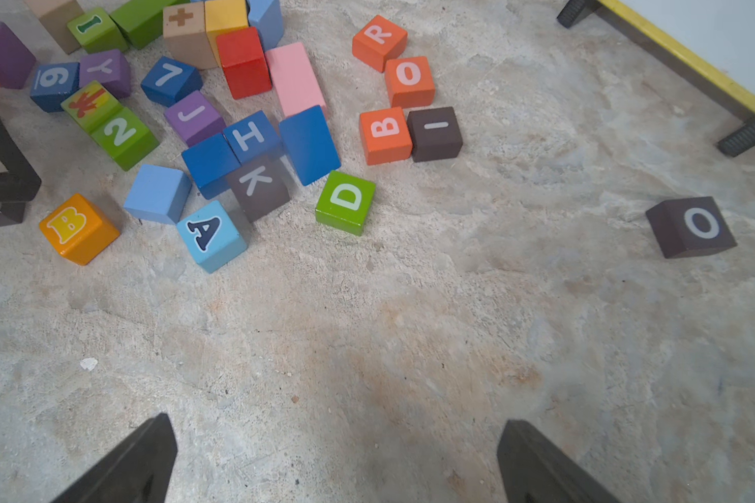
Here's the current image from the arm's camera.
**If the blue block at (306, 137) were nudged slightly to the right from the camera's view, would the blue block at (306, 137) and the green block at (137, 17) end up further apart or closer together?**
Further apart.

**From the camera's view, which way should the blue block at (306, 137) not be slid if it is meant to get closer to the green block at (137, 17) sideways: right or left?**
Right.

